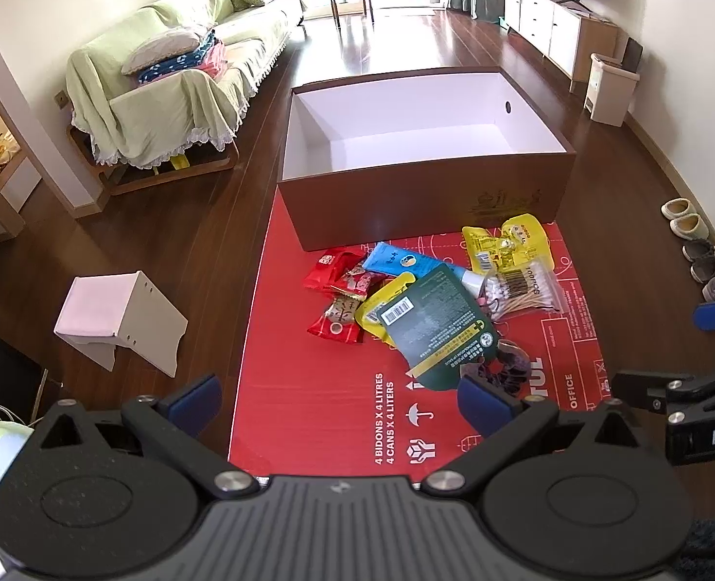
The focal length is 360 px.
am i right that the spot at pixel (556, 171) is further from camera than the spot at pixel (554, 37)
(yes/no)
No
Which is at a greater distance from the camera, the spot at pixel (116, 88) or the yellow pouch seen at (381, 300)?
The spot at pixel (116, 88)
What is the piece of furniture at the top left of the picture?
A sofa with a pale green cover
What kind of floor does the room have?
The room has a dark brown wooden floor.
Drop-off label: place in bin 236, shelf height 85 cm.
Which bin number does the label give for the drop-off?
The label gives bin 236.
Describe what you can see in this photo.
A gripper with dark parts and blue pads reaches over a red sheet with white print, where several small packets, a dark green package and other small items lie in a pile. Behind the pile is an open box, brown outside and white inside. The room around it has a sofa with a pale green cover, a small stool and some shoes by the wall.
Depth to the spot at pixel (334, 51), please. Round it.
~8 feet
The spot at pixel (412, 84): less than 0.8 feet from camera? (yes/no)
No
